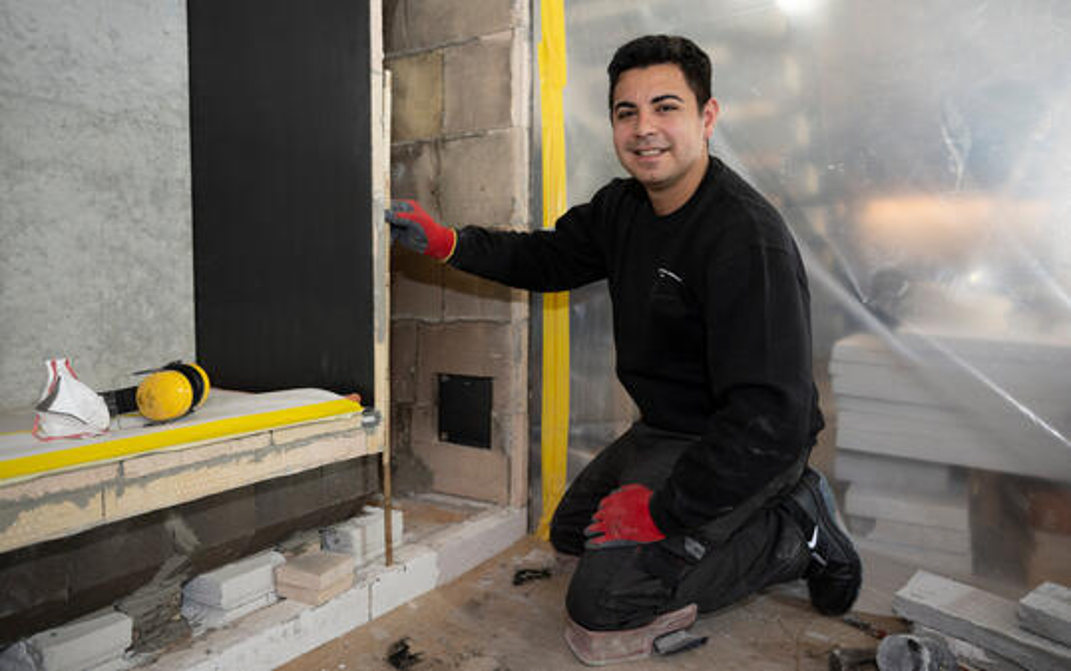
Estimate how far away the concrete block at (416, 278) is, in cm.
220.5
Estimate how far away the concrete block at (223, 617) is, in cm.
137.4
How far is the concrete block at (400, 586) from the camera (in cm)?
163.6
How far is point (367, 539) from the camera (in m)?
1.65
